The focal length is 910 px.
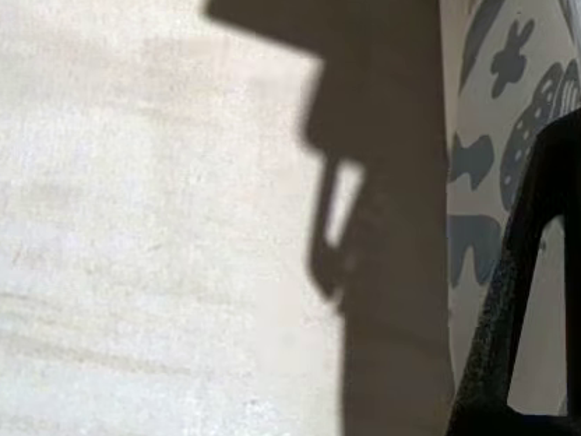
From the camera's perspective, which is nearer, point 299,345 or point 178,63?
point 299,345

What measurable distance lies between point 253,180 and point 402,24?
71mm

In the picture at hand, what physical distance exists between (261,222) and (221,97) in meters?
0.038

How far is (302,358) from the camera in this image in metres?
0.234

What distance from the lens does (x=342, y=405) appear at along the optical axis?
0.231 meters

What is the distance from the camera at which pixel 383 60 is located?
27.0 cm

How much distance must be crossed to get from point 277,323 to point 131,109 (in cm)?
6.9

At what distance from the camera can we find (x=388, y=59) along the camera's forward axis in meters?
0.271

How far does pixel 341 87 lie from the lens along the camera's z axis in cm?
26.5

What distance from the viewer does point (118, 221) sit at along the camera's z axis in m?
0.242

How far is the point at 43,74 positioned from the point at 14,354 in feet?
0.240

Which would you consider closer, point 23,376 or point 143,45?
point 23,376

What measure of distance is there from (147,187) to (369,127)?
62 millimetres

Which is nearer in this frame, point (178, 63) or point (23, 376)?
point (23, 376)

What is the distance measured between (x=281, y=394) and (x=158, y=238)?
0.050 m

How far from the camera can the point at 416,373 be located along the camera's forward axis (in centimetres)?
23.8

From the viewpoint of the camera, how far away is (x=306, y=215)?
0.814 feet

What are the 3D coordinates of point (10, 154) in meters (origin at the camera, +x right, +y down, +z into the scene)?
(-0.067, -0.016, 0.247)

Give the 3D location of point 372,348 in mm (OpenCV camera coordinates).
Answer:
(21, 34, 237)

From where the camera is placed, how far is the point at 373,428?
0.230 m

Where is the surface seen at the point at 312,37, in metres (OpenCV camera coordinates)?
(0.007, -0.053, 0.269)
